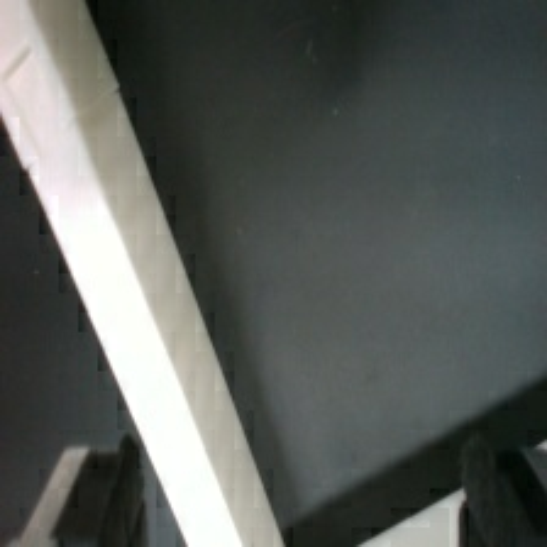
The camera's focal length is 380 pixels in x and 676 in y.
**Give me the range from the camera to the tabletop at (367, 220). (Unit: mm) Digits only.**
144

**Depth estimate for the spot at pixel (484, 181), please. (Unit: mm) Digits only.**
138

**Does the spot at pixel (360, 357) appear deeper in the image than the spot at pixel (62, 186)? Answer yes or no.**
yes

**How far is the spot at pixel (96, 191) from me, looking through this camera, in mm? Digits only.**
123

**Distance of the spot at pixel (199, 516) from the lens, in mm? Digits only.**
150

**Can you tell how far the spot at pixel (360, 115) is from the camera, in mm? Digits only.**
136

